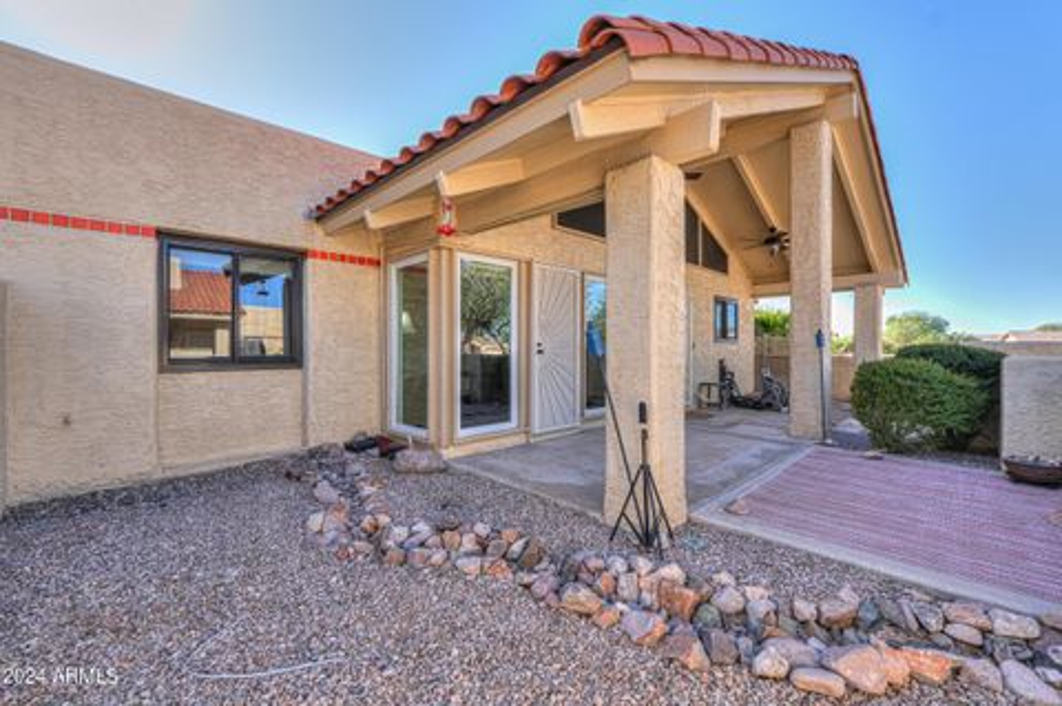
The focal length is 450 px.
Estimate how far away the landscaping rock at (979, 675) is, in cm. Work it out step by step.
Edge pixels: (960, 664), (1002, 680)
Physical span ≈ 19.1 cm
Span in the image = √((1002 − 960)² + (680 − 664)²) = 45 px
Distance = focal length × physical span ÷ span in the image = 450 × 19.1 ÷ 45 = 191.0 cm
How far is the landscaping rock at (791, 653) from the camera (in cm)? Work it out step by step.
Edge pixels: (771, 638), (816, 666)
Physical span ≈ 24.1 cm
Span in the image = √((816 − 771)² + (666 − 638)²) = 53 px
Distance = focal length × physical span ÷ span in the image = 450 × 24.1 ÷ 53 = 204.6 cm
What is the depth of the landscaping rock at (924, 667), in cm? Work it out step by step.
Edge pixels: (900, 654), (956, 665)
Physical span ≈ 24.4 cm
Span in the image = √((956 − 900)² + (665 − 654)²) = 57 px
Distance = focal length × physical span ÷ span in the image = 450 × 24.4 ÷ 57 = 192.6 cm
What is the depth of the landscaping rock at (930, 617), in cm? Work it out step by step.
Edge pixels: (914, 614), (943, 614)
Physical span ≈ 14.4 cm
Span in the image = 943 − 914 = 29 px
Distance = focal length × physical span ÷ span in the image = 450 × 14.4 ÷ 29 = 223.4 cm
